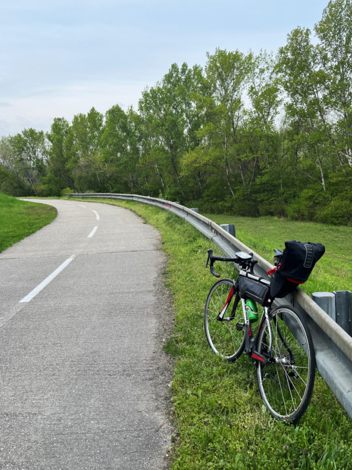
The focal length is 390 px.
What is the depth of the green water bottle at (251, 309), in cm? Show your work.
Opposite edges: (249, 299), (253, 322)
True size: about 22.4 cm
Size in the image = sqrt((253 - 249)^2 + (322 - 299)^2) = 23 px
Depth = focal length * true size / size in the image = 390 * 22.4 / 23 = 379.8 cm
